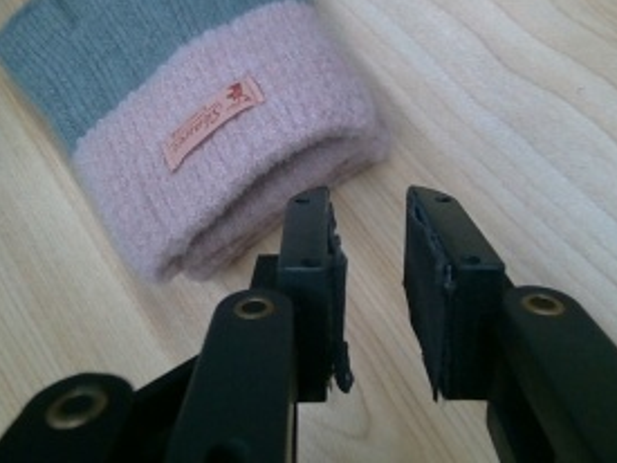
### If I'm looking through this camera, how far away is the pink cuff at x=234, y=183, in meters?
Roughly 0.123 meters.

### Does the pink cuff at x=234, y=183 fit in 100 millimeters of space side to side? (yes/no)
Yes

